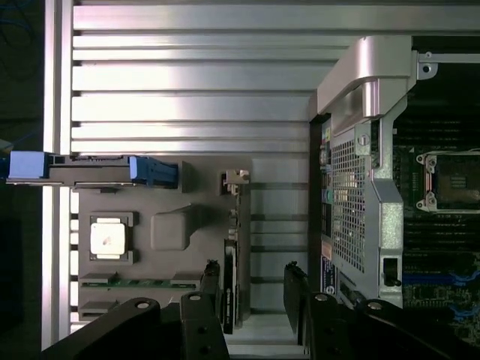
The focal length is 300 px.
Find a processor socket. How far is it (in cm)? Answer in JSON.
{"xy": [452, 172], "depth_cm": 35.3}
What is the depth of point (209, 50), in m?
0.38
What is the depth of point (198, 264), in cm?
37.3
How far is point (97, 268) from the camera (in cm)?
37.0
